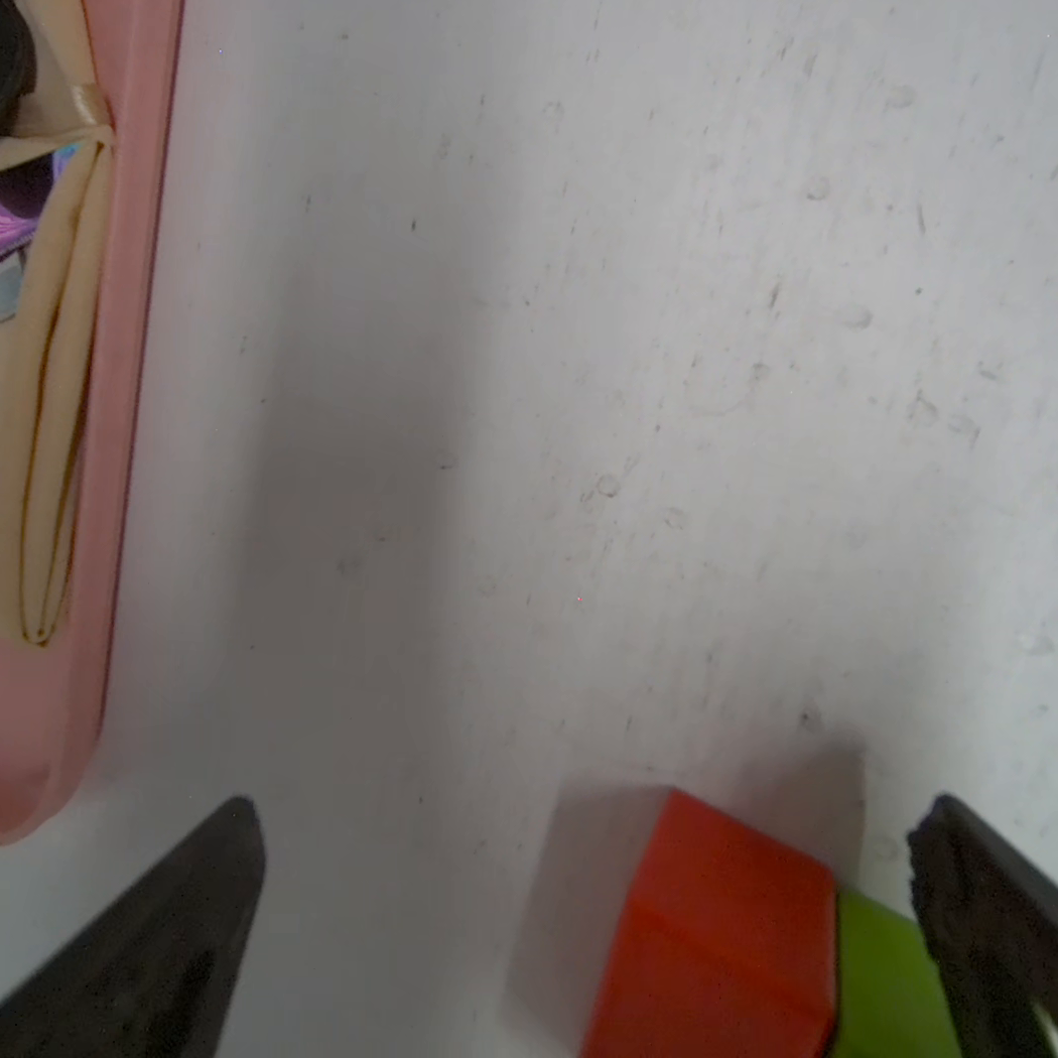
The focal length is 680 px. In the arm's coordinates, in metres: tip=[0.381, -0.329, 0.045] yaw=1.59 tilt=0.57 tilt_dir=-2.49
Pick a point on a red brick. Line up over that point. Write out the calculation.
Red brick: at (711, 927)
Spot straight below the gripper: (647, 732)
Offset right in the picture ≈ 0.017 m
Offset up in the picture ≈ -0.012 m
Picture right, in the arm's axes = (cos(yaw), sin(yaw)) = (cos(1.59), sin(1.59)) = (-0.019, 1.000)
Picture up, in the arm's axes = (-sin(yaw), cos(yaw)) = (-1.000, -0.019)
Move = offset right × picture right + offset up × picture up = 0.017 × (-0.019, 1.000) + (-0.012) × (-1.000, -0.019) = (0.012, 0.017) m
Goal = tip + move = (0.381, -0.329) + (0.012, 0.017) = (0.393, -0.312) m
Distance to move = √(0.012² + 0.017²) = 0.021 m
Lined up to begin with (within 0.02 m)? 0.021 ≥ 0.02, so no
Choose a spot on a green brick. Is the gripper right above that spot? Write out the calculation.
Green brick: at (880, 977)
Spot straight below the gripper: (647, 732)
Offset right in the picture ≈ 0.039 m
Offset up in the picture ≈ -0.018 m
Picture right, in the arm's axes = (cos(yaw), sin(yaw)) = (cos(1.59), sin(1.59)) = (-0.019, 1.000)
Picture up, in the arm's axes = (-sin(yaw), cos(yaw)) = (-1.000, -0.019)
Move = offset right × picture right + offset up × picture up = 0.039 × (-0.019, 1.000) + (-0.018) × (-1.000, -0.019) = (0.017, 0.039) m
Goal = tip + move = (0.381, -0.329) + (0.017, 0.039) = (0.398, -0.290) m
Distance to move = √(0.017² + 0.039²) = 0.043 m
Lined up (within 0.02 m)? 0.043 ≥ 0.02, so no
